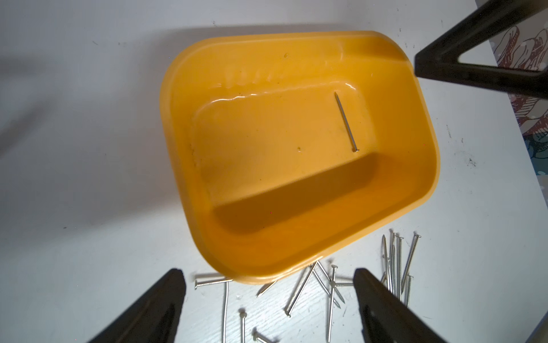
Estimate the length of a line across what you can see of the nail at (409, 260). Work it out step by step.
Physical span ≈ 6.7 cm
Edges: (403, 286), (417, 234)
Span in pixels = √((417 - 403)² + (286 - 234)²) = 54 px
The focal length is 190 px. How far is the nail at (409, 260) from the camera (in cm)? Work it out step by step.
Distance from the camera = focal length · physical span / span in pixels = 190 · 6.7 / 54 = 23.6 cm
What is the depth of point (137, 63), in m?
0.18
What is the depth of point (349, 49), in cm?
19.4
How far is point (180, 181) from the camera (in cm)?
11.8
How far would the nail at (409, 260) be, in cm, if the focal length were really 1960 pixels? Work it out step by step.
Distance from the camera = focal length · physical span / span in pixels = 1960 · 6.7 / 54 = 243.2 cm
